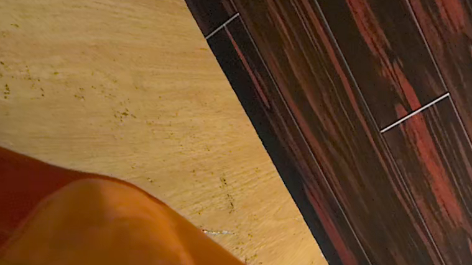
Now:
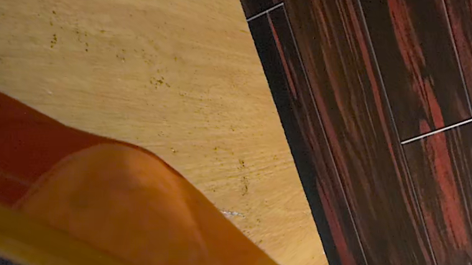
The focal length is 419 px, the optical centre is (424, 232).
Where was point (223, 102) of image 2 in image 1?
[194, 123]
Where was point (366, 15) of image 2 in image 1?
[323, 9]
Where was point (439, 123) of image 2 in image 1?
[415, 104]
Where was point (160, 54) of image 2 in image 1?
[120, 86]
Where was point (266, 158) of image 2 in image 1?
[248, 172]
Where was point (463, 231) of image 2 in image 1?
[457, 207]
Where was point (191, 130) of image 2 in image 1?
[166, 156]
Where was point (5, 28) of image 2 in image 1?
out of view
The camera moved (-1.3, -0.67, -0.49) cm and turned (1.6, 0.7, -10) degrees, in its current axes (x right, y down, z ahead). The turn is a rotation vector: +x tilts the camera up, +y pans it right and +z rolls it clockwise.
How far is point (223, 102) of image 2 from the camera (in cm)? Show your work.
Same point in image 1: (194, 123)
Lens distortion: small, but non-square pixels can throw off triangulation
Estimated depth ≈ 47.9 cm
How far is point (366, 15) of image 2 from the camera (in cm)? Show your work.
Same point in image 1: (323, 9)
Lens distortion: small, but non-square pixels can throw off triangulation
Estimated depth ≈ 57.7 cm
